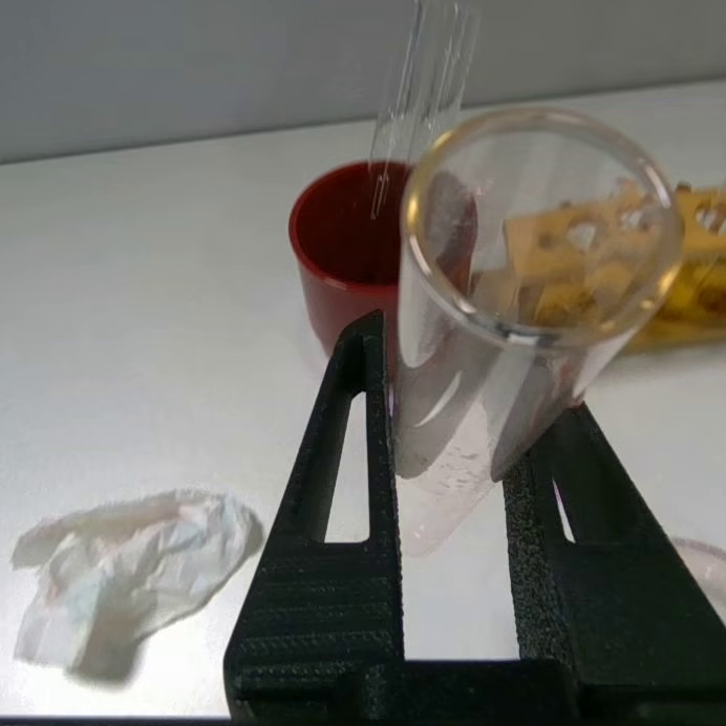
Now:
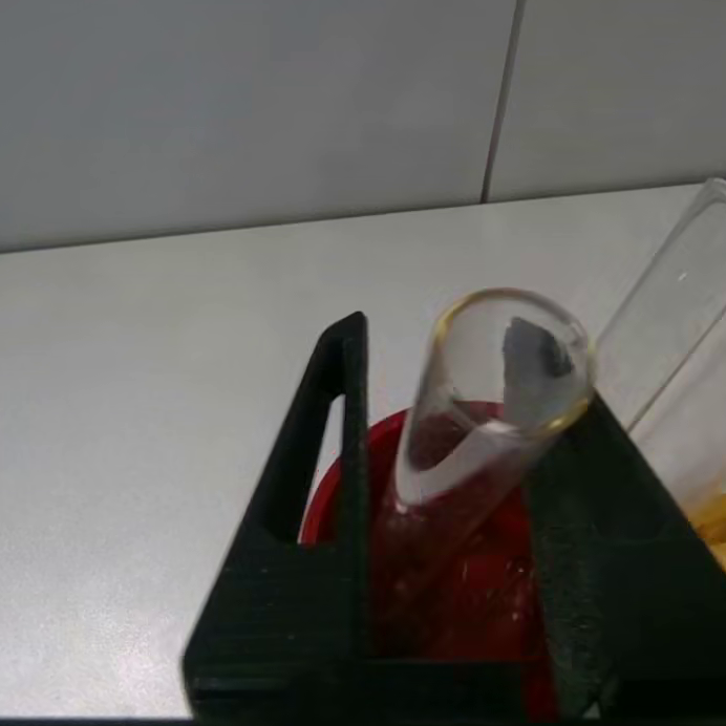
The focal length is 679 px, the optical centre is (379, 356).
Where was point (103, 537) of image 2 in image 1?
[172, 302]
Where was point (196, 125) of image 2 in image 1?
[227, 56]
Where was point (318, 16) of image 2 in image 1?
out of view
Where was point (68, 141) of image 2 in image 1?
[147, 68]
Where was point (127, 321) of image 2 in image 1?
[182, 189]
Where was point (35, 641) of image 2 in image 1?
[133, 354]
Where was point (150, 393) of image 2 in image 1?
[198, 227]
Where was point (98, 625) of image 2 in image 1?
[171, 345]
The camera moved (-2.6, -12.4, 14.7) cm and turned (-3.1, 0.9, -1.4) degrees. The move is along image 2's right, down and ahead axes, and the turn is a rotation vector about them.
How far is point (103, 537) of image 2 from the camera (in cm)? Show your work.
Same point in image 1: (172, 302)
Lens distortion: small
Without the rotation = (172, 302) rotated by (3.1, -0.9, 1.4) degrees = (161, 259)
Shift in y = 259 - 537 = -278 px
Pixels from centre = 259 - 356 = -97 px
Depth = (focal length × move down - pixels from centre × move ahead) / shift = (679 × (-12.4) - (-97) × 14.7) / (-278) = (-8419.6 - (-1425.9)) / (-278) = -6993.7 / (-278) = 25.2 cm
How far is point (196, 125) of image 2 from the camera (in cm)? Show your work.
Same point in image 1: (227, 56)
Lens distortion: small
Without the rotation = (227, 56) rotated by (3.1, -0.9, 1.4) degrees = (220, 6)
Shift in y = 6 - 125 = -119 px
Pixels from centre = 6 - 356 = -350 px
Depth = (focal length × move down - pixels from centre × move ahead) / shift = (679 × (-12.4) - (-350) × 14.7) / (-119) = (-8419.6 - (-5145)) / (-119) = -3274.6 / (-119) = 27.5 cm
